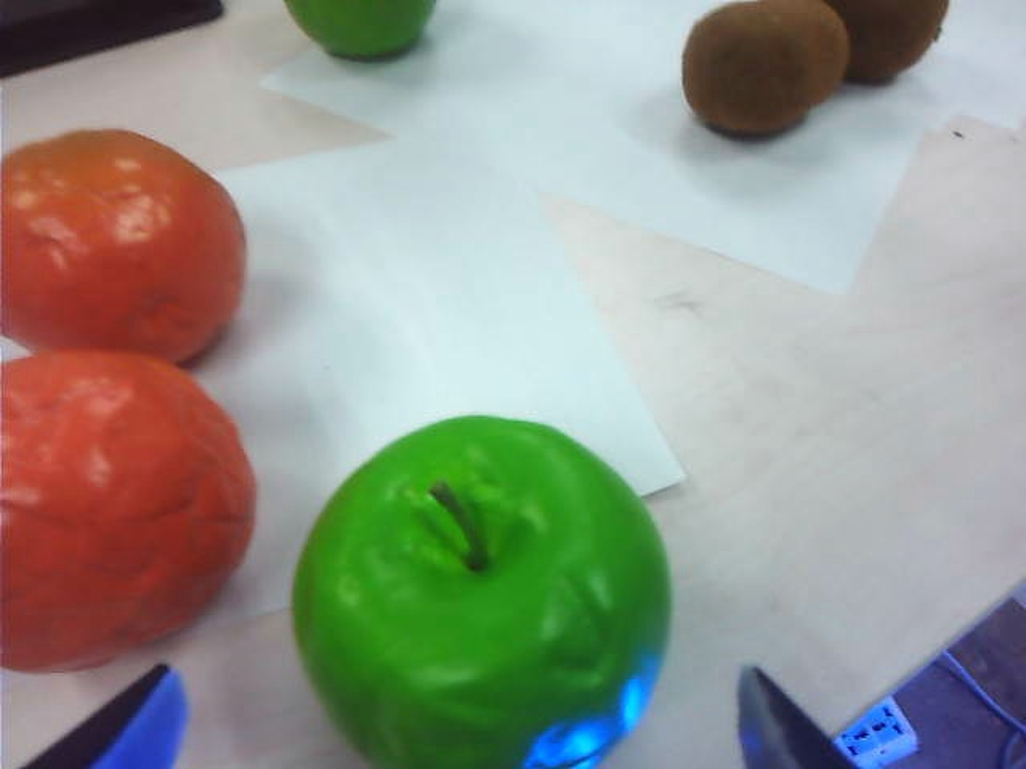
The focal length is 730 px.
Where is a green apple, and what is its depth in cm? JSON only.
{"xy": [483, 585], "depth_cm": 13.7}
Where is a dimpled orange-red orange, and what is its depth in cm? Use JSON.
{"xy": [130, 489], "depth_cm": 15.4}
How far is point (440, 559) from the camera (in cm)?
14.3
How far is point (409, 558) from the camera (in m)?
0.141
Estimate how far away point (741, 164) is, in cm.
32.0
